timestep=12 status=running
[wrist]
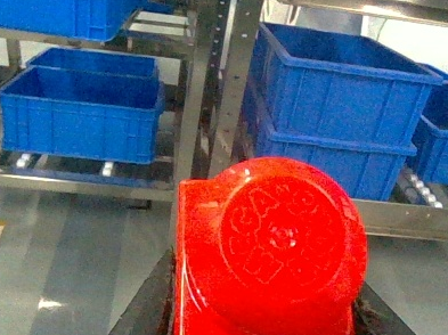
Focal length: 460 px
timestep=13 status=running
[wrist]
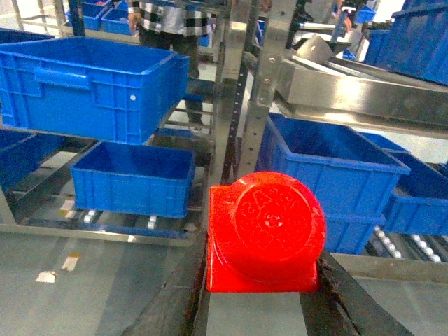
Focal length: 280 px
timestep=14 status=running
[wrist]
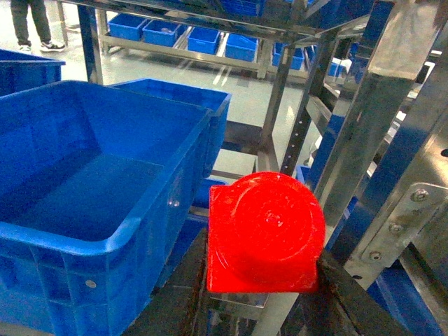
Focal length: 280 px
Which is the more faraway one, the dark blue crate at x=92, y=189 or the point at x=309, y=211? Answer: That would be the dark blue crate at x=92, y=189.
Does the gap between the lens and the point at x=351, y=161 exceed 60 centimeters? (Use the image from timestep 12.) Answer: yes
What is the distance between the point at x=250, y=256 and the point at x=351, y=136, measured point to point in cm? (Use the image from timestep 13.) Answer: About 111.1 centimeters.
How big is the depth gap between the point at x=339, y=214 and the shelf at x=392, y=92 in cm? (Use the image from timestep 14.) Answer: 7.3 centimeters.
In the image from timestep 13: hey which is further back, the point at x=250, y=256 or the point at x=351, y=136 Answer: The point at x=351, y=136 is the more distant one.
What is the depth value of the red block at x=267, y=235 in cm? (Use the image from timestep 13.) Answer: I'd estimate 6.7 centimeters.
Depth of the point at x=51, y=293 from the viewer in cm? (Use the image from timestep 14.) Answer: That's 25.2 centimeters.
